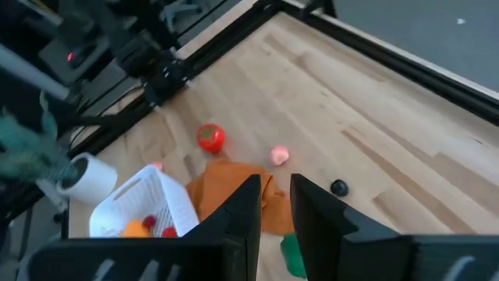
Held up as a printed transparency and seen from its reverse side, which side of the orange toy fruit @ (134, 231) would the red tomato @ (210, 136) be on, right or left? Return JSON.
Answer: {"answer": "left"}
If I exchange the positions of the orange toy fruit @ (134, 231) and the red tomato @ (210, 136), which way does the orange toy fruit @ (134, 231) travel in this photo, right or left? Return JSON.
Answer: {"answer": "right"}
If one arm comes in from the left edge of the photo and another from the right, which arm is nearer to the white perforated plastic container @ (151, 194), left or right? Return JSON.
Answer: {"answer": "left"}
Drag the red cherry @ (150, 221) horizontally toward the nearest side edge of the frame. Which of its sides is at the front, right or left? Return JSON.
Answer: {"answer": "left"}
